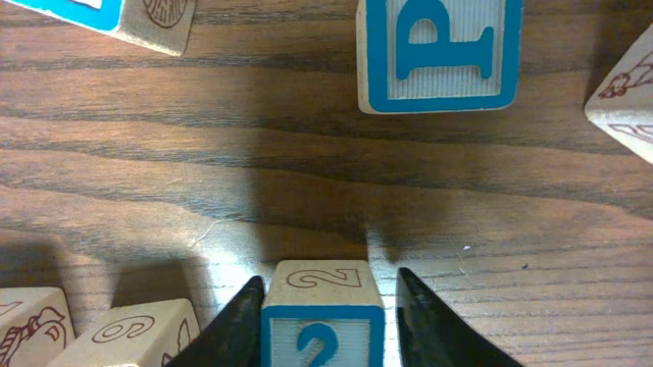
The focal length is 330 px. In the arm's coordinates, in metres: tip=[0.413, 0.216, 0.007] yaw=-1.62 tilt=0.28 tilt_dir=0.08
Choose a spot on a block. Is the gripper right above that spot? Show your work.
Block: at (322, 316)
Going straight down, the gripper lands at: (322, 303)
Offset right in the picture ~ 0.001 m
Offset up in the picture ~ 0.006 m, after correcting for the viewing angle (in raw pixels, the point is below the landing spot)
Picture right, in the arm's axes = (cos(yaw), sin(yaw)) = (cos(-1.62), sin(-1.62)) = (-0.049, -0.999)
Picture up, in the arm's axes = (-sin(yaw), cos(yaw)) = (0.999, -0.049)
Move = offset right * picture right + offset up * picture up = 0.001 * (-0.049, -0.999) + 0.006 * (0.999, -0.049) = (0.006, -0.001) m
Target = tip + move = (0.413, 0.216) + (0.006, -0.001) = (0.419, 0.215) m
Distance to move = sqrt(0.006**2 + (-0.001)**2) = 0.006 m
Lined up (within 0.02 m)? 0.006 < 0.02, so yes
